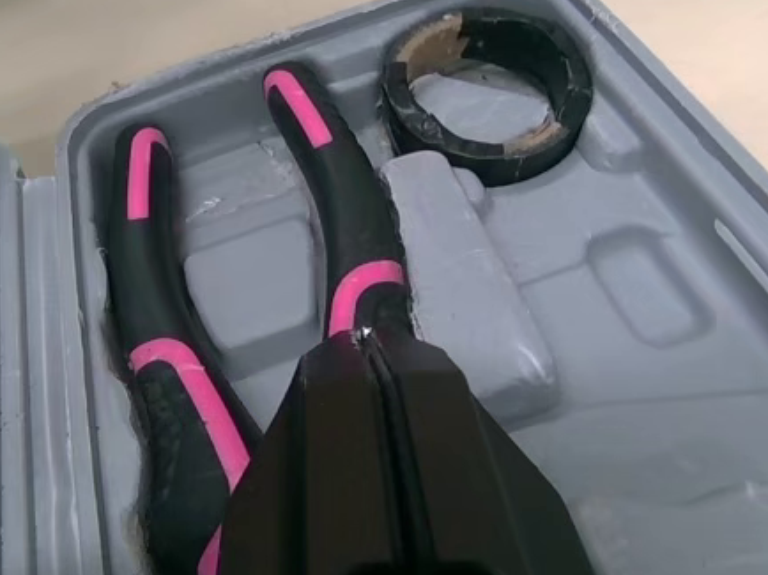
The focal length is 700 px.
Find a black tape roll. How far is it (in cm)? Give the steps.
Pixel: (526, 45)
Edges: (388, 51), (579, 127)
Size in pixels = √((579 − 388)² + (127 − 51)²) = 206 px
Real size ≈ 4.4 cm
Depth = focal length × real size ÷ size in pixels = 700 × 4.4 ÷ 206 = 15.0 cm
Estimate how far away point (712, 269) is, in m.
0.120
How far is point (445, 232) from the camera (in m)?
0.127
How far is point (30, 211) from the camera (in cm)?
15.0
